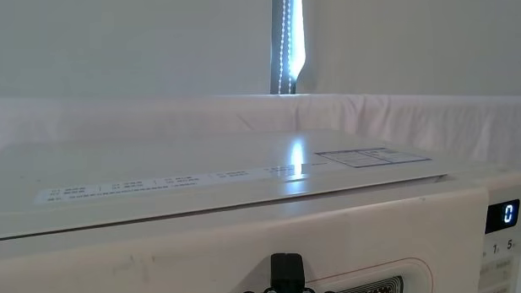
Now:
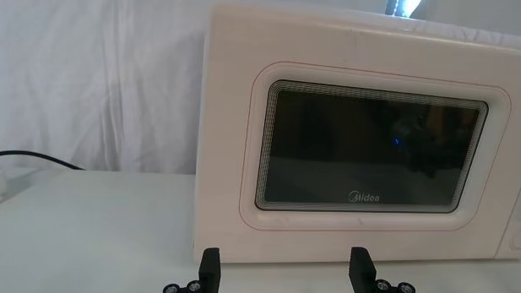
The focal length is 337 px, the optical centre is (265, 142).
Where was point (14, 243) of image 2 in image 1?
out of view
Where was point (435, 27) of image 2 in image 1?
[322, 102]
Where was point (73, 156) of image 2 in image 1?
out of view
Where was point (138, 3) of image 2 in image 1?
out of view
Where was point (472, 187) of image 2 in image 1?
out of view
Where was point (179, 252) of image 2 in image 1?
out of view
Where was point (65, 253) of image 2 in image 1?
out of view
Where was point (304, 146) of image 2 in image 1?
out of view
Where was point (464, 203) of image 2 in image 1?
out of view
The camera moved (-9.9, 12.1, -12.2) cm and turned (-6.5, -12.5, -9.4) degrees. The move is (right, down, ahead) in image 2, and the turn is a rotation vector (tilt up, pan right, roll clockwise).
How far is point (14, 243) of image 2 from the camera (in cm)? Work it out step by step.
Same point in image 1: out of view, so can't triangulate
Depth ≈ 34.4 cm
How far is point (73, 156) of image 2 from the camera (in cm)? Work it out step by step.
Same point in image 1: out of view, so can't triangulate
Depth ≈ 58.4 cm
